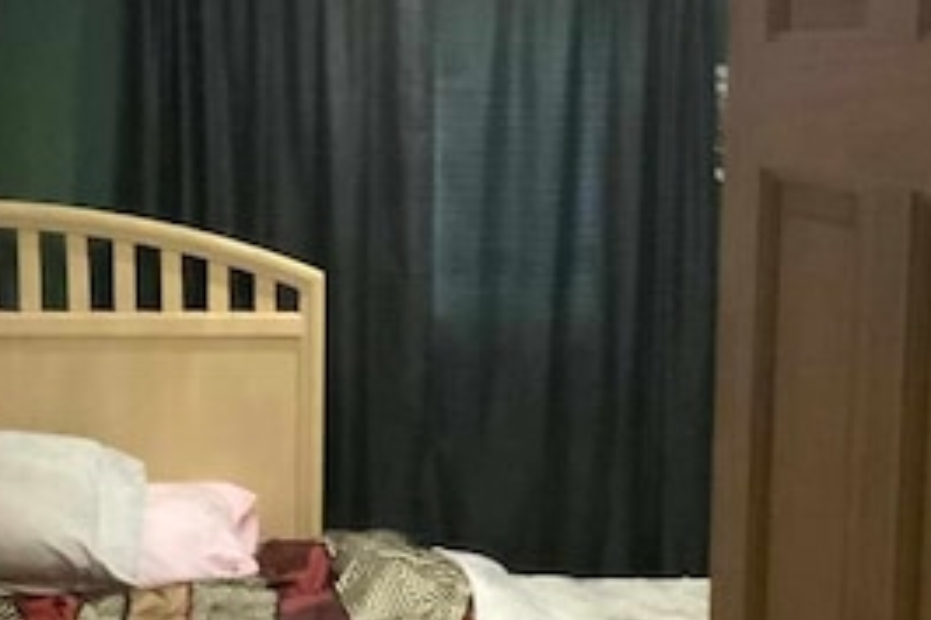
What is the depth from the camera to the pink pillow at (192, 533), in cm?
504.7
